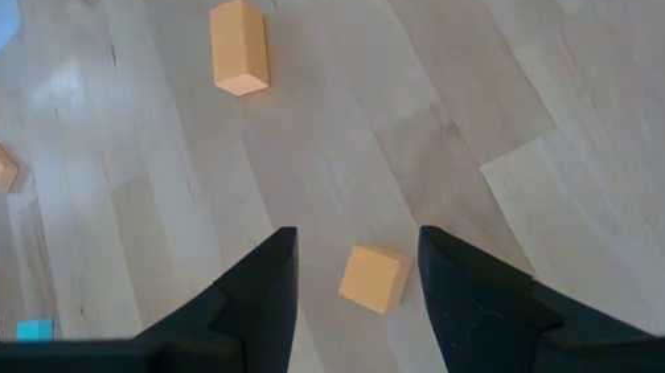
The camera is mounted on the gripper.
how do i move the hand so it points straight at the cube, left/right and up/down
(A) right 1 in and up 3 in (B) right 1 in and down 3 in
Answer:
B
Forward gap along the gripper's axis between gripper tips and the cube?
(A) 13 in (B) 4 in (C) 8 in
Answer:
B
